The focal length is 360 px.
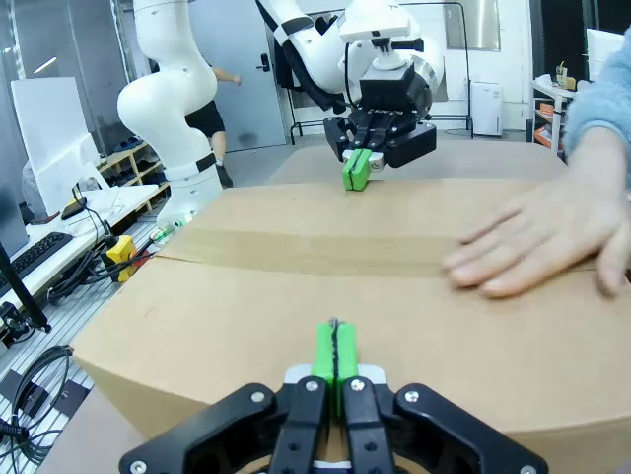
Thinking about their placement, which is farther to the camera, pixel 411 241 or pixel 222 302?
pixel 411 241

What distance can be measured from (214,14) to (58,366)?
399.7 centimetres

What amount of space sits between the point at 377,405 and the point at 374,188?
25.0 centimetres

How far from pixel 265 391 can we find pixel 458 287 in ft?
0.427

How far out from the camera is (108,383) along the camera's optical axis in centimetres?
16.6

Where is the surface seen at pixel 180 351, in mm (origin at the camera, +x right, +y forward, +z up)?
(-70, 167, -54)

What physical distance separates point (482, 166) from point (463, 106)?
11.238 ft

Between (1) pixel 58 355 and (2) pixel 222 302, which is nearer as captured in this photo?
(2) pixel 222 302

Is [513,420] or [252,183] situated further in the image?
[252,183]

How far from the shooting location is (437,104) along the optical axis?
3.482 meters

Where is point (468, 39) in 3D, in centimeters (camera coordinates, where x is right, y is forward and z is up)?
(159.6, 300.6, 214.9)

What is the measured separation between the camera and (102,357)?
0.538 feet

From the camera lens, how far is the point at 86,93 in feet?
7.914

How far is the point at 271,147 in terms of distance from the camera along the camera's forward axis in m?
4.037

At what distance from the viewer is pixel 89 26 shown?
7.422 ft

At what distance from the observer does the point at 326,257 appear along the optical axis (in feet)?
0.730

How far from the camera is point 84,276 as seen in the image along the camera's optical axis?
0.675 meters

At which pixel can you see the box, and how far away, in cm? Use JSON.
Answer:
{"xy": [245, 297], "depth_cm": 19.7}
